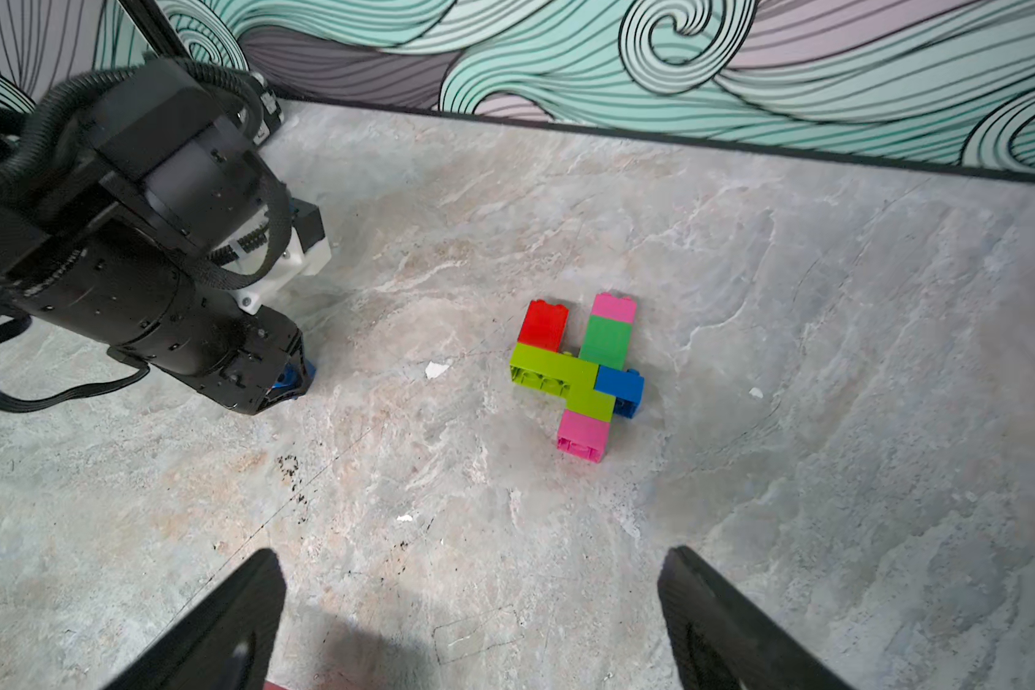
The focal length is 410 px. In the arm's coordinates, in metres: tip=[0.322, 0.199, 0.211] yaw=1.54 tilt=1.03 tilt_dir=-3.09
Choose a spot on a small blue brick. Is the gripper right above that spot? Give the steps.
Small blue brick: pixel (620, 383)
Spot straight below the gripper: (507, 600)
Error right in the image ≈ 0.090 m
Error up in the image ≈ 0.126 m
Image right, in the arm's axes = (cos(yaw), sin(yaw)) = (cos(1.54), sin(1.54)) = (0.031, 1.000)
Image up, in the arm's axes = (-sin(yaw), cos(yaw)) = (-1.000, 0.031)
Move = error right × image right + error up × image up = 0.090 × (0.031, 1.000) + 0.126 × (-1.000, 0.031) = (-0.123, 0.094) m
Target = tip + move = (0.322, 0.199) + (-0.123, 0.094) = (0.199, 0.293) m
Distance to move = √((-0.123)² + 0.094²) = 0.155 m
Lined up (within 0.02 m)? 0.155 ≥ 0.02, so no
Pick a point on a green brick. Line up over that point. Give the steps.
Green brick: pixel (608, 335)
Spot straight below the gripper: (507, 600)
Error right in the image ≈ 0.088 m
Error up in the image ≈ 0.165 m
Image right, in the arm's axes = (cos(yaw), sin(yaw)) = (cos(1.54), sin(1.54)) = (0.031, 1.000)
Image up, in the arm's axes = (-sin(yaw), cos(yaw)) = (-1.000, 0.031)
Move = error right × image right + error up × image up = 0.088 × (0.031, 1.000) + 0.165 × (-1.000, 0.031) = (-0.162, 0.093) m
Target = tip + move = (0.322, 0.199) + (-0.162, 0.093) = (0.160, 0.292) m
Distance to move = √((-0.162)² + 0.093²) = 0.187 m
Lined up before the move (within 0.02 m)? 0.187 ≥ 0.02, so no
